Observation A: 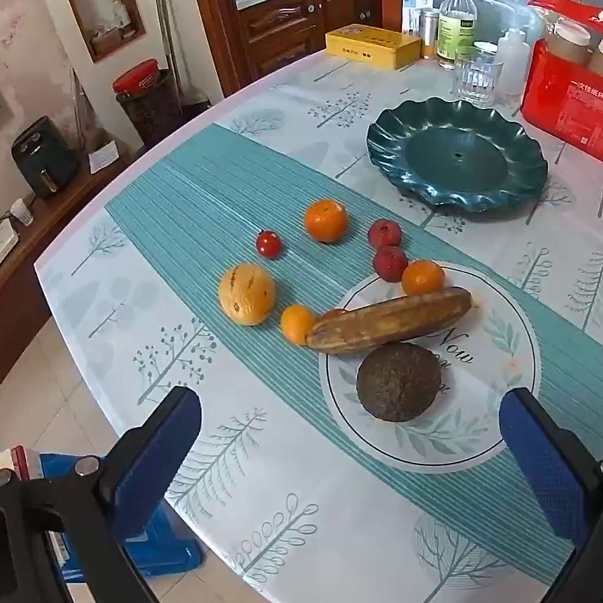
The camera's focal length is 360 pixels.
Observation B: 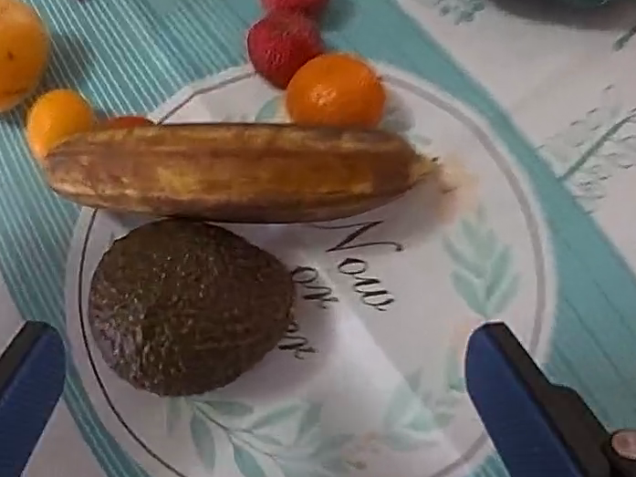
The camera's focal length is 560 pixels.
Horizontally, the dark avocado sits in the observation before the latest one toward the right.
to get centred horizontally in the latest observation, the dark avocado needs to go right.
